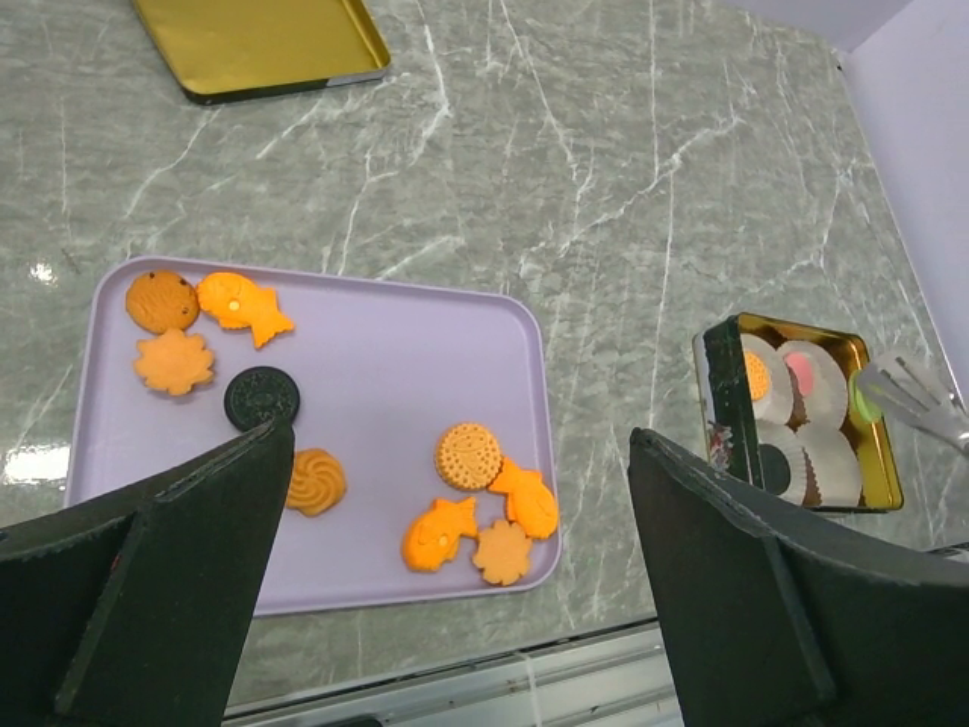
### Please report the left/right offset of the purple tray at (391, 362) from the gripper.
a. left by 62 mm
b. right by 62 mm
a

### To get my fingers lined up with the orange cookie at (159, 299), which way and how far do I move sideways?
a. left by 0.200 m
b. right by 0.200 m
a

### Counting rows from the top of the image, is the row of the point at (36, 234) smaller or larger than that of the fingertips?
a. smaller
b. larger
a

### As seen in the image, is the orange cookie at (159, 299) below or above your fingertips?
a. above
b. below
a

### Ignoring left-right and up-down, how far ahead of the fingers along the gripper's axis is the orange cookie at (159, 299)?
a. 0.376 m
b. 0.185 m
b

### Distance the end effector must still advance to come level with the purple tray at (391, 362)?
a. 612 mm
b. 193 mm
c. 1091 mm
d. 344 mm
b

